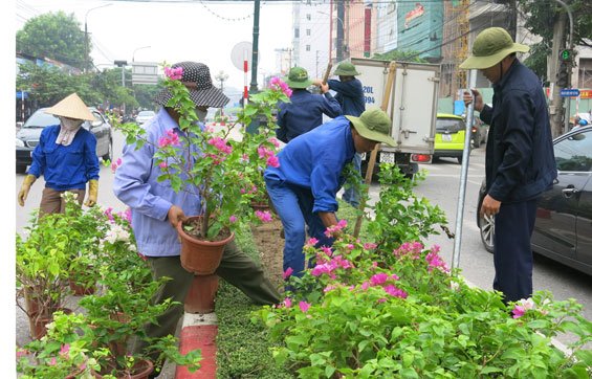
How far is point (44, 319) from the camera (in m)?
4.64
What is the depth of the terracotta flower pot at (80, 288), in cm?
530.5
